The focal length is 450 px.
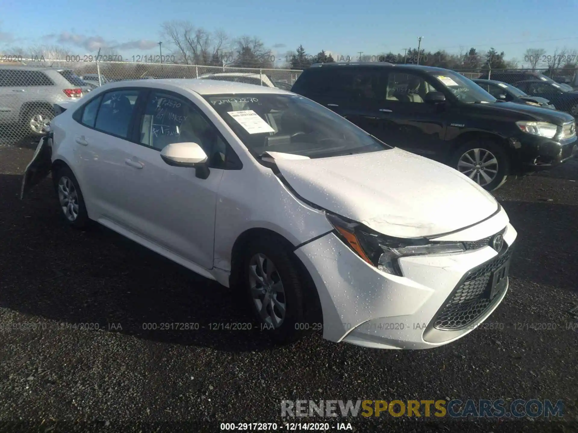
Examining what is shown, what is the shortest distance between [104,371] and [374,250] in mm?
1704

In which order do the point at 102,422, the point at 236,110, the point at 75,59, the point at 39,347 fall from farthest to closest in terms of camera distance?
the point at 75,59 > the point at 236,110 > the point at 39,347 > the point at 102,422

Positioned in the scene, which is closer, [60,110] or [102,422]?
[102,422]

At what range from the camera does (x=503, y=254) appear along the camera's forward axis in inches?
107

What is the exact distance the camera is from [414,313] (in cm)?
238

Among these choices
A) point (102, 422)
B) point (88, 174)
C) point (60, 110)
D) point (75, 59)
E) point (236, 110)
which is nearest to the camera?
point (102, 422)

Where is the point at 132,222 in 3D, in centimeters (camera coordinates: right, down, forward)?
(-132, 5, 382)

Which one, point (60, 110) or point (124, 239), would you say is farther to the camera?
point (60, 110)

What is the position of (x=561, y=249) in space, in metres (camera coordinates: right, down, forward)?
(2.73, 0.33, 4.54)

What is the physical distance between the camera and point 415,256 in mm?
2375

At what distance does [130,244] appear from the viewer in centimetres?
450

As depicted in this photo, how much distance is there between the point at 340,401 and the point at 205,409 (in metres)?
0.72

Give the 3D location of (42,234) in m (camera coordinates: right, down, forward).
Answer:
(-2.57, 0.18, 4.73)

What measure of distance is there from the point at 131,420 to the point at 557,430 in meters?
2.15

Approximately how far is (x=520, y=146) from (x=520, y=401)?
4.70m

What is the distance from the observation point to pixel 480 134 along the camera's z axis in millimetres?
6543

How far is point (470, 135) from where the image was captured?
662 cm

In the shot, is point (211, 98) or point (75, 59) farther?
point (75, 59)

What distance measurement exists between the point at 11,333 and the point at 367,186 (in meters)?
2.50

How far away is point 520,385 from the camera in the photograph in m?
2.59

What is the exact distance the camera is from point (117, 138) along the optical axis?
3.91m

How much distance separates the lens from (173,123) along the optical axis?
11.6 feet

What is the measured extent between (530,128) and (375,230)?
505 centimetres
